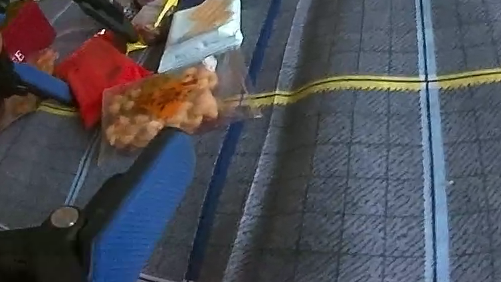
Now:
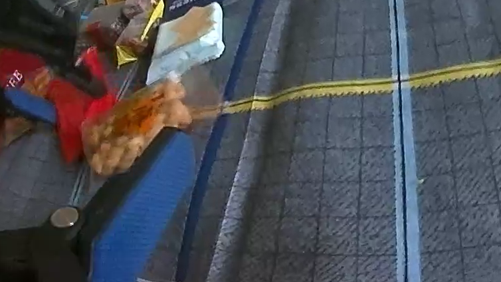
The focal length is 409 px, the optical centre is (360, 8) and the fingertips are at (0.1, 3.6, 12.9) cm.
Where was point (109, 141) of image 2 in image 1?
[128, 116]
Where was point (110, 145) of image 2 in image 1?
[128, 120]
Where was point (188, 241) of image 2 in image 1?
[203, 237]
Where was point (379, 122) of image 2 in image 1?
[407, 120]
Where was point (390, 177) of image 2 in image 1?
[418, 176]
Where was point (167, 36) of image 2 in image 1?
[182, 25]
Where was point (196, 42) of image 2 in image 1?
[213, 32]
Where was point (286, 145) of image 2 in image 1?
[309, 139]
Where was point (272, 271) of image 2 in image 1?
[293, 270]
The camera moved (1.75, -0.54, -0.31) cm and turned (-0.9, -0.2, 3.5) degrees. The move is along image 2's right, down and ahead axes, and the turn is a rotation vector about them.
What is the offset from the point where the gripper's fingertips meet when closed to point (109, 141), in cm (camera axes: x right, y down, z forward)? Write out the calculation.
Match in image 1: (128, 116)
Lens distortion: too large to triangulate
Depth by eye: about 21.0 cm
Right of the camera: about -15.6 cm
Down from the camera: about 8.3 cm
From the fingertips = (right, down, depth) - fingertips = (-15.6, 8.3, 21.0) - (0.1, 3.6, 12.9) = (-15.7, 4.7, 8.1) cm
Would closing now pinch that exact spot? no
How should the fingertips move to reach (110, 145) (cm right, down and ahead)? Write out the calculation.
Match in image 1: (128, 120)
Lens distortion: too large to triangulate
Depth by eye: about 20.9 cm
Right of the camera: about -15.5 cm
Down from the camera: about 8.5 cm
From the fingertips = (right, down, depth) - fingertips = (-15.5, 8.5, 20.9) - (0.1, 3.6, 12.9) = (-15.6, 4.9, 8.0) cm
Would closing now pinch that exact spot? no
